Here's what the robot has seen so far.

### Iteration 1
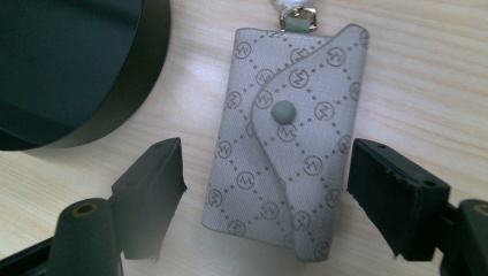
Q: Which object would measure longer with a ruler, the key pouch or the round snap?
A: the key pouch
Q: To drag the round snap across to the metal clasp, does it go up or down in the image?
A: up
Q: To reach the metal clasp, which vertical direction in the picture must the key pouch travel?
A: up

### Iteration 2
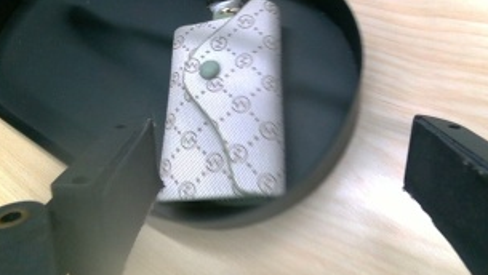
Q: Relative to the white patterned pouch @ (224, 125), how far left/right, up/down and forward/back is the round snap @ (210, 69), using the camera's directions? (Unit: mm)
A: left by 8 mm / up by 27 mm / forward by 11 mm
